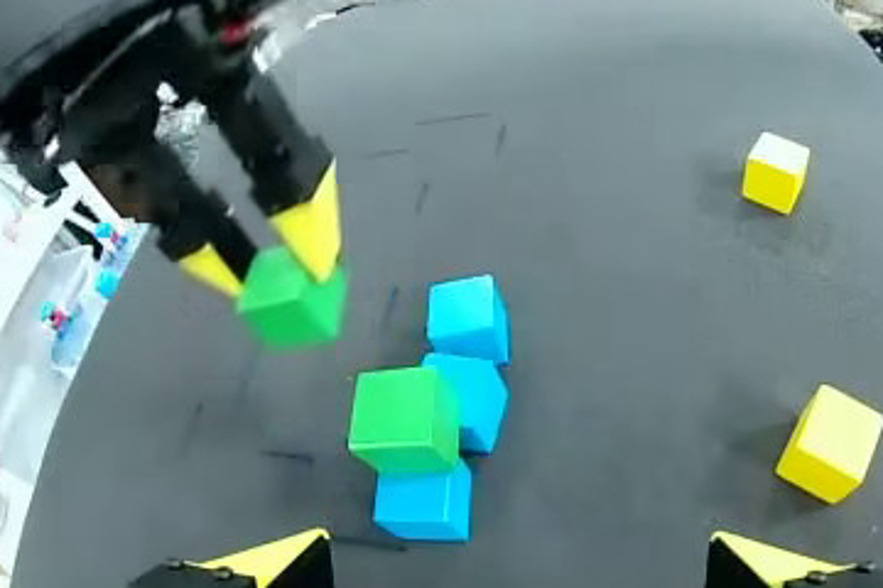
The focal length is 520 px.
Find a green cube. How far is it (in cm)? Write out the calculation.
Location: (403, 407)
Endpoints: (403, 368), (403, 471)
Span in the image = 471 − 368 = 103 px
Real span ≈ 3.6 cm
Depth = focal length × real span / span in the image = 520 × 3.6 / 103 = 18.2 cm
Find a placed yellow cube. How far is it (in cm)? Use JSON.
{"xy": [778, 162], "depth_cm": 23.7}
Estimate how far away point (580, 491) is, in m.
0.20
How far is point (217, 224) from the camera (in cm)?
16.8
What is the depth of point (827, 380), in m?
0.20
